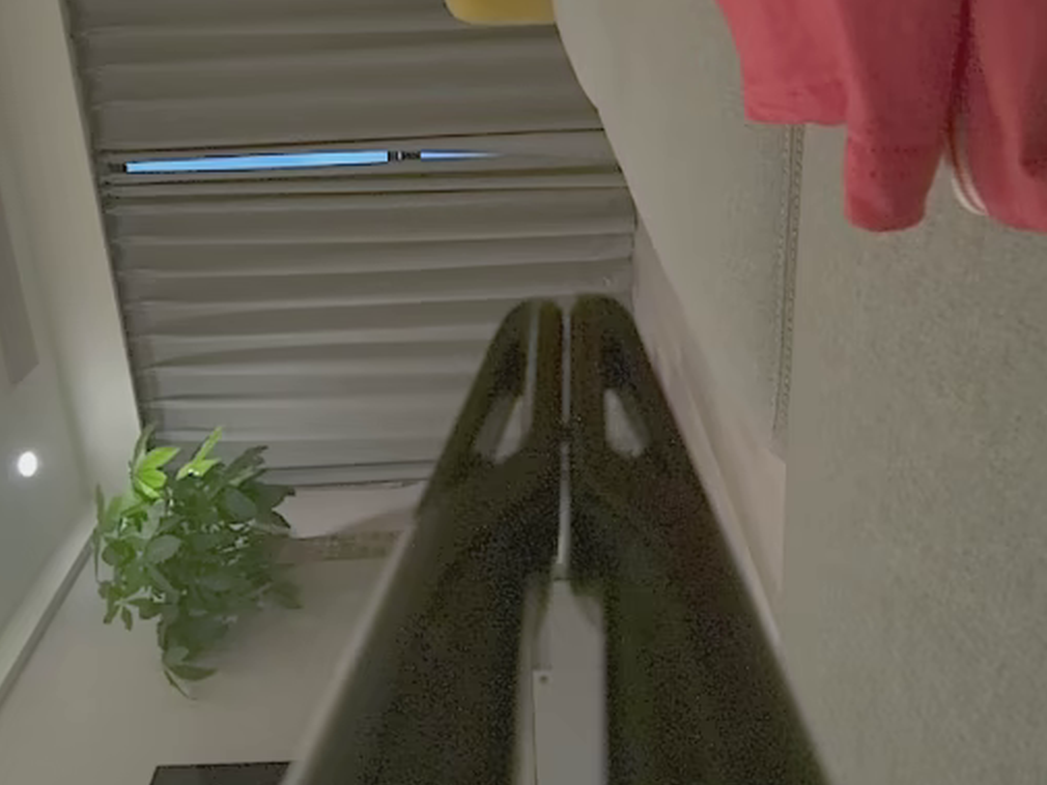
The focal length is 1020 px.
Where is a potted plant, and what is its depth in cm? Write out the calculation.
Location: (189, 531)
Edge pixels: (95, 571), (278, 550)
Size in pixels = sqrt((278 - 95)^2 + (571 - 550)^2) = 184 px
Actual size ≈ 60.9 cm
Depth = focal length * actual size / size in pixels = 1020 * 60.9 / 184 = 337.6 cm
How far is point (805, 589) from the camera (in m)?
0.40
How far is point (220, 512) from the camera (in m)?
3.43
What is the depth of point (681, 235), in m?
0.78
